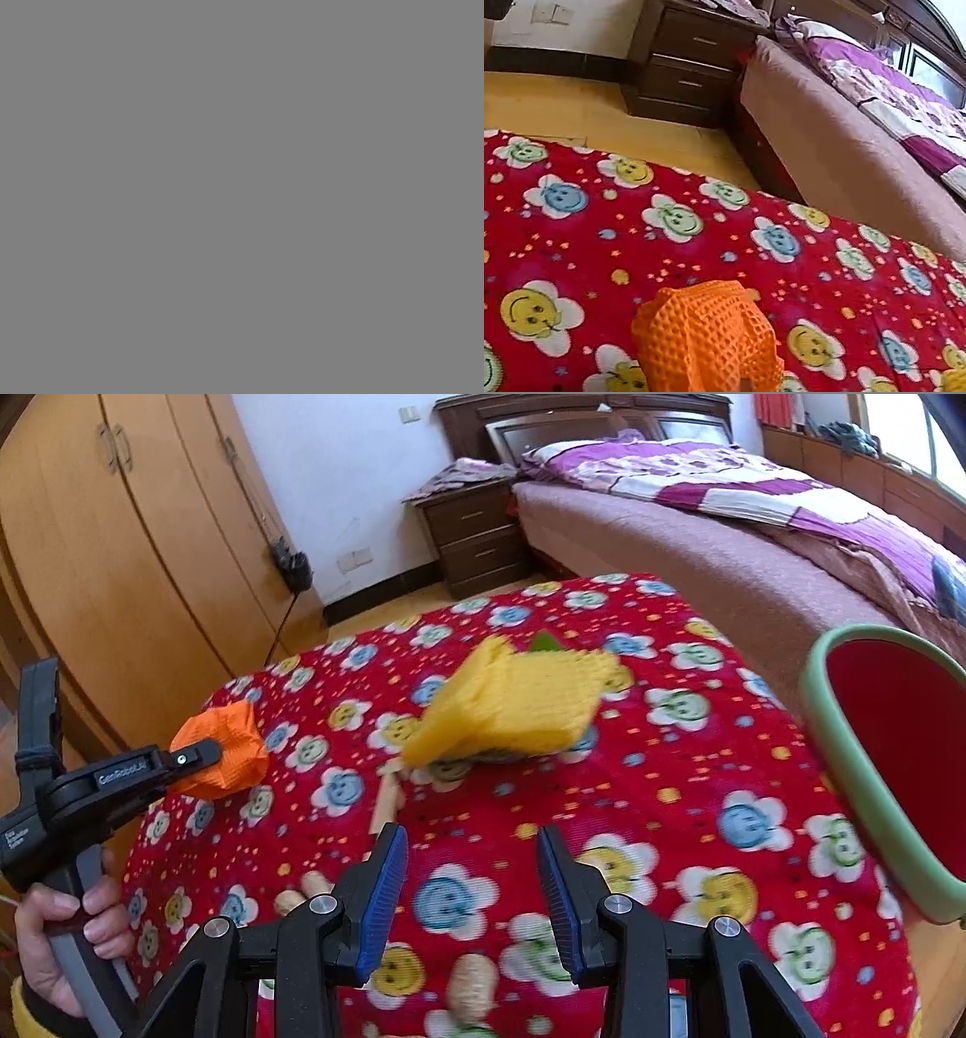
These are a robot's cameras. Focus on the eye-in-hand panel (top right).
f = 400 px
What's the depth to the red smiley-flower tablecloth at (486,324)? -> approximately 14.5 centimetres
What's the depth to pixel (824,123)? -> approximately 120.5 centimetres
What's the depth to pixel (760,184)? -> approximately 151.2 centimetres
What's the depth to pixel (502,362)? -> approximately 13.5 centimetres
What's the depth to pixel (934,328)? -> approximately 27.6 centimetres
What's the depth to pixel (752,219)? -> approximately 28.4 centimetres
